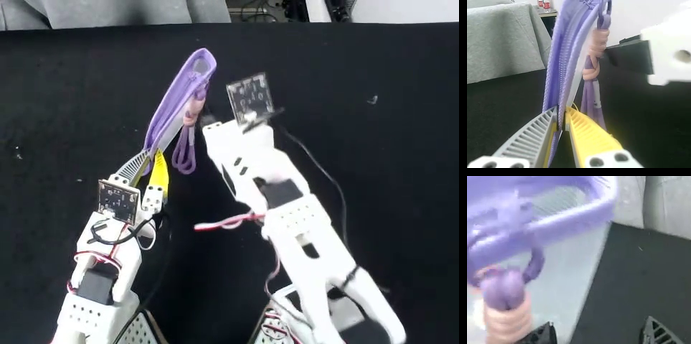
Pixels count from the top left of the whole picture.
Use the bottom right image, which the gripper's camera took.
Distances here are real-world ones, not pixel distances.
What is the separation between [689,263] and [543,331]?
296mm

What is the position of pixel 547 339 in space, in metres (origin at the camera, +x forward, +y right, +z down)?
(0.120, -0.012, 0.030)

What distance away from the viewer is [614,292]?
35.0cm

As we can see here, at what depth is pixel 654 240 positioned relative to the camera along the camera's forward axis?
1.357 feet

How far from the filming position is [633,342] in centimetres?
29.8

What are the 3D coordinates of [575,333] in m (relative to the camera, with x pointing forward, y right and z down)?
(0.310, -0.004, 0.072)

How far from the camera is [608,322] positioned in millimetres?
319

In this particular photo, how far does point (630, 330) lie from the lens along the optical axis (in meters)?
0.310

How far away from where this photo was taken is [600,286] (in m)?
0.358

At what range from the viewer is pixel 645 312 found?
32.6 centimetres

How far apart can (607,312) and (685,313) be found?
0.080 meters

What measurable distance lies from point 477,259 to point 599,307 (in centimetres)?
23.5

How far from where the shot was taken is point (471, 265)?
0.369ft
